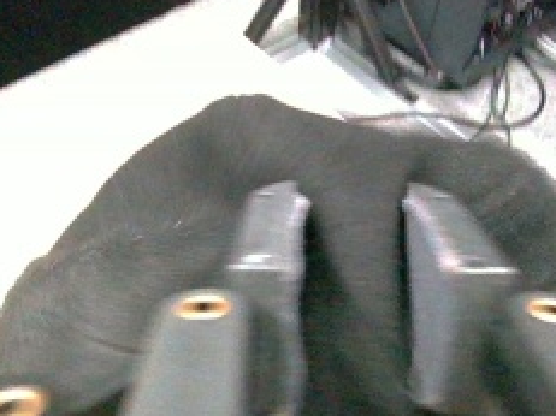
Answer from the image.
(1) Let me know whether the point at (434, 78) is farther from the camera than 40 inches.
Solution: yes
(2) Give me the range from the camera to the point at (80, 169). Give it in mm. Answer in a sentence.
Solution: Along the camera's viewing axis, the point at (80, 169) is 449 millimeters out.
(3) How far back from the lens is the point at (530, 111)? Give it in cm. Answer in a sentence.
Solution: The point at (530, 111) has a depth from the camera of 135.8 centimeters.
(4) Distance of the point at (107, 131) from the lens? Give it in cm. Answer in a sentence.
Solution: From where the picture was taken, the point at (107, 131) is about 47.2 centimeters away.
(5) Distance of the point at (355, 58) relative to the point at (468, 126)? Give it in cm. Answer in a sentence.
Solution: Going straight from the point at (468, 126) to the point at (355, 58) covers 36.9 centimeters.
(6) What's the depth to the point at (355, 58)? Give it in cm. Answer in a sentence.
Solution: The point at (355, 58) sits 146.2 centimeters from the camera.
